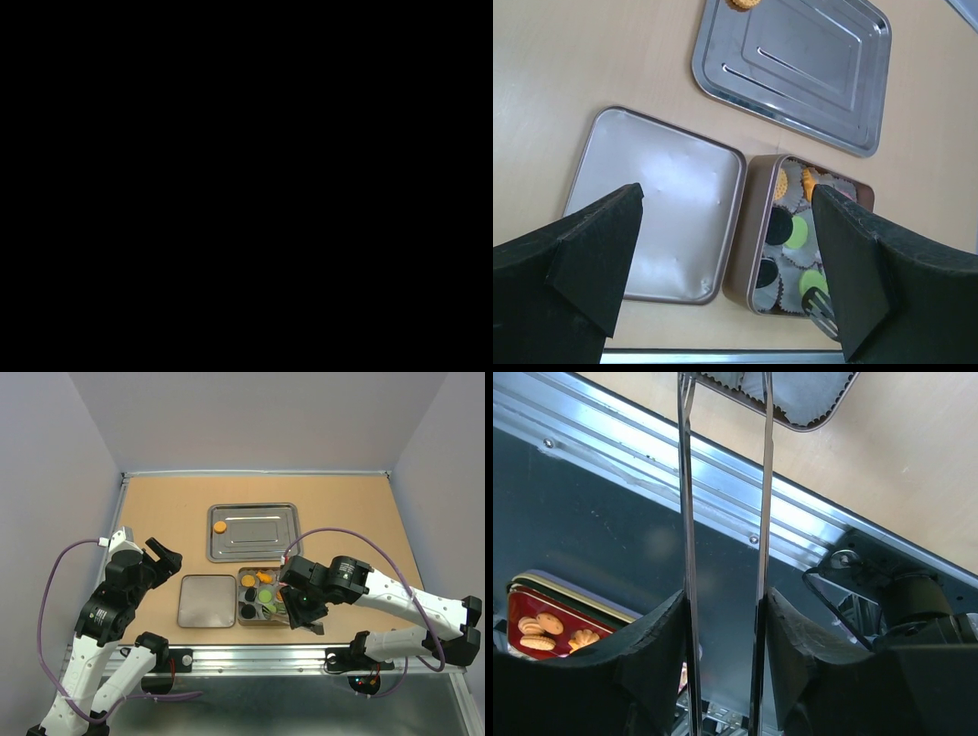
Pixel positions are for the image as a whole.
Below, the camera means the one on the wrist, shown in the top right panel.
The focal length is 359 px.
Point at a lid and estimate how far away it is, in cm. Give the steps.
Position in the image: (656, 202)
Edges: (625, 298), (681, 129)
Span in the image = sqrt((681 - 625)**2 + (298 - 129)**2) = 178 px
True span ~ 18.5 cm
Depth = focal length * true span / span in the image = 359 * 18.5 / 178 = 37.3 cm
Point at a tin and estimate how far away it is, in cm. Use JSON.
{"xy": [752, 231], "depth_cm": 40.7}
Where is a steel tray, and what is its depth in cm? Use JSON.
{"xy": [811, 47], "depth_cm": 52.4}
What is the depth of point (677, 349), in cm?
39.0
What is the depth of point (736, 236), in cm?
42.9
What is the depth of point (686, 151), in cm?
40.3
